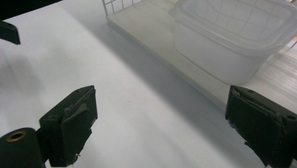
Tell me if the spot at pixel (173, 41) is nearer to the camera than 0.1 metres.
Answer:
No
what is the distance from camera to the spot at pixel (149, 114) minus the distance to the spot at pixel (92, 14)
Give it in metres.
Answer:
-0.142
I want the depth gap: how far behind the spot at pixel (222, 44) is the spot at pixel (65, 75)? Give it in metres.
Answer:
0.071
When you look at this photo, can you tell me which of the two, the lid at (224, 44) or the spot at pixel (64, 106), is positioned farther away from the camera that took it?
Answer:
lid at (224, 44)
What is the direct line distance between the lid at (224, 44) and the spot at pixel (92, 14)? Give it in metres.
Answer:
0.288
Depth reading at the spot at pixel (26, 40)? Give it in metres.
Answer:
0.289
